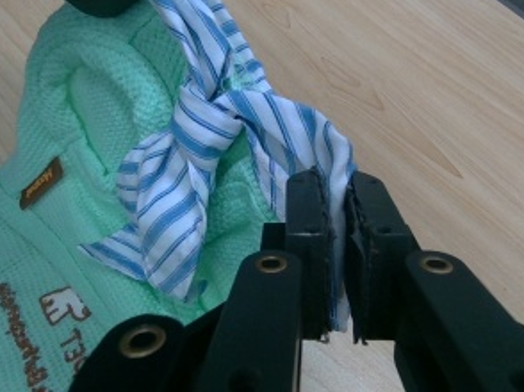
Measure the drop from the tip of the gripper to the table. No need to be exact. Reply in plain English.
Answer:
To bring its tips level with the table, the hand must descend 4 inches.
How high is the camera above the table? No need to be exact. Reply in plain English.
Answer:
The camera is 8 inches above the table.
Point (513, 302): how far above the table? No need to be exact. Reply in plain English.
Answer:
Point (513, 302) is 0 inches above the table.
